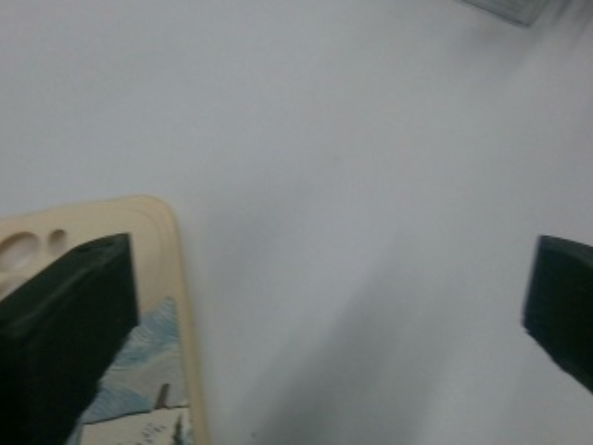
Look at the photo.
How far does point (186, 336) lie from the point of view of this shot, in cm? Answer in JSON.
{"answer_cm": 14.8}
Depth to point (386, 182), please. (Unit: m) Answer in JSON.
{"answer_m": 0.210}
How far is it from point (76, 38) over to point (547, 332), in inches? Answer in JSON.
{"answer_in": 11.5}
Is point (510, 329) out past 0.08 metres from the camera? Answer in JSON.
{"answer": true}
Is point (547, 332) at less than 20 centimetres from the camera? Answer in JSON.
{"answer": true}
